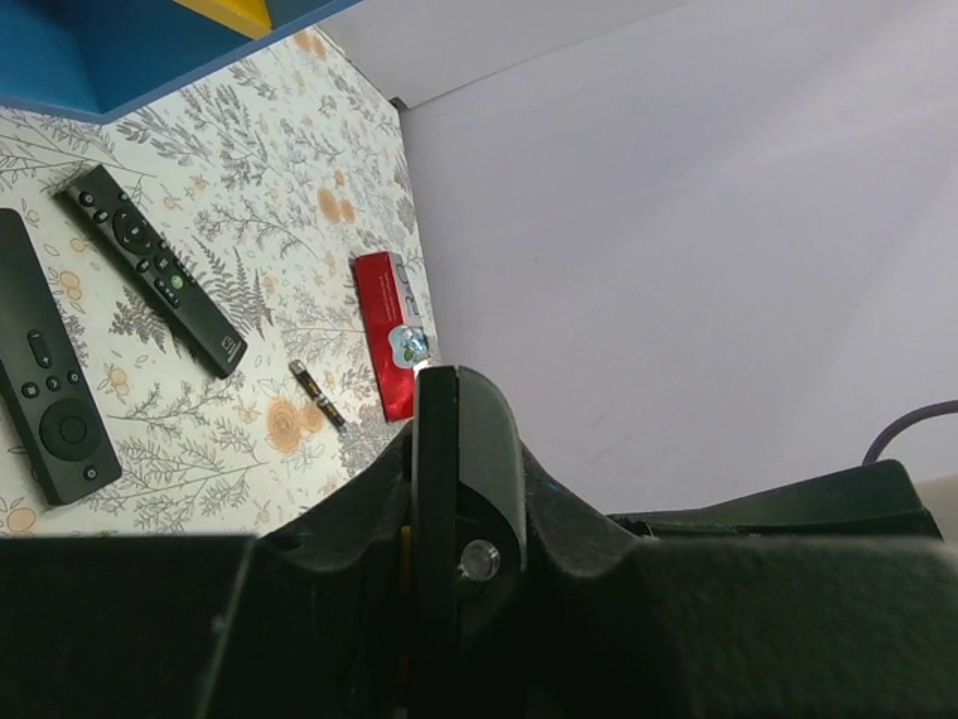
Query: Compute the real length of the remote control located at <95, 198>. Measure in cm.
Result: It's 14.9 cm long.
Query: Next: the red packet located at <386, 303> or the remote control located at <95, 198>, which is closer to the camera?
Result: It's the remote control.
